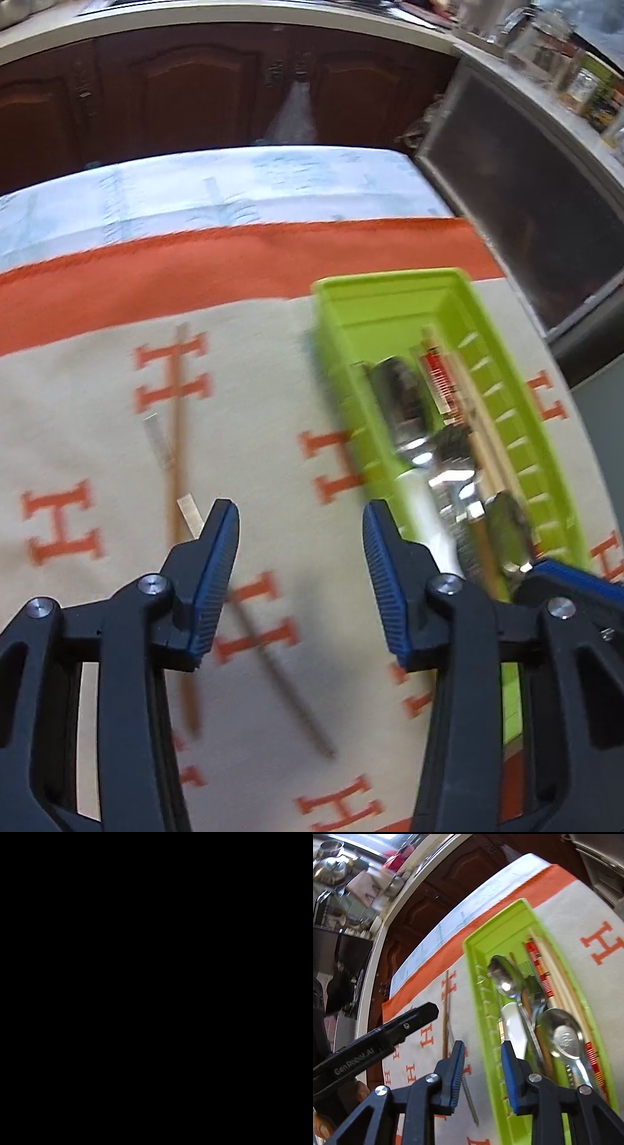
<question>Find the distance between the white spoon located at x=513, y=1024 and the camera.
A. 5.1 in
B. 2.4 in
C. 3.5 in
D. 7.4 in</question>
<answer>D</answer>
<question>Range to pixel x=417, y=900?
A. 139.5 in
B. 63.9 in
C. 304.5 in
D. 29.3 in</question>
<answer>D</answer>
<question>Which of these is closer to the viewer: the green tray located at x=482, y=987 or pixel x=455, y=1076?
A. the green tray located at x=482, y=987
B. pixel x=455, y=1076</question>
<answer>B</answer>
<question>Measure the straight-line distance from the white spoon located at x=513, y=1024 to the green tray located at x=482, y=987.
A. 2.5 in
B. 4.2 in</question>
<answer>A</answer>
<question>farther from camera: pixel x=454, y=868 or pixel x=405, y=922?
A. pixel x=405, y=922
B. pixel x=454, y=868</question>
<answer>A</answer>
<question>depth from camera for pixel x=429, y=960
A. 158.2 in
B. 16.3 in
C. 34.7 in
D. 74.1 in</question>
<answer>B</answer>
